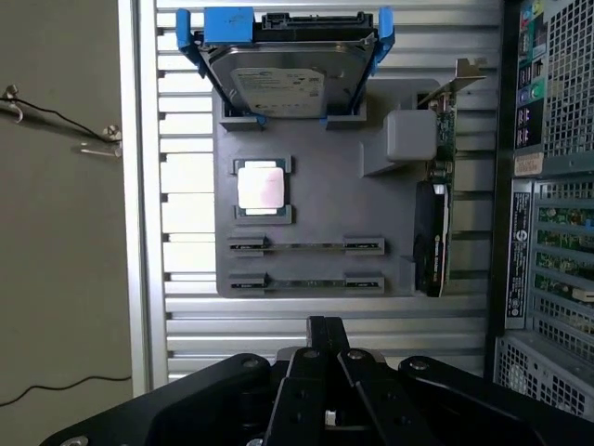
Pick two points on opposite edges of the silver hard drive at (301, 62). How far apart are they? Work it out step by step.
True size ≈ 11.0 cm
Edges: (193, 61), (376, 64)
Size in pixels = √((376 − 193)² + (64 − 61)²) = 183 px
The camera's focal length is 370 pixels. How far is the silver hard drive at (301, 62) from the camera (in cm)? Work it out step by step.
Distance from the camera = focal length × true size / size in pixels = 370 × 11.0 / 183 = 22.2 cm
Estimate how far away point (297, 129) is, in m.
0.348
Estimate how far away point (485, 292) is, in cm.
36.8
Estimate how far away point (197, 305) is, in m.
0.369
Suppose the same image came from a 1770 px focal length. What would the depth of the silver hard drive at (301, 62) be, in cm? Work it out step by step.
Distance from the camera = focal length × true size / size in pixels = 1770 × 11.0 / 183 = 106.4 cm
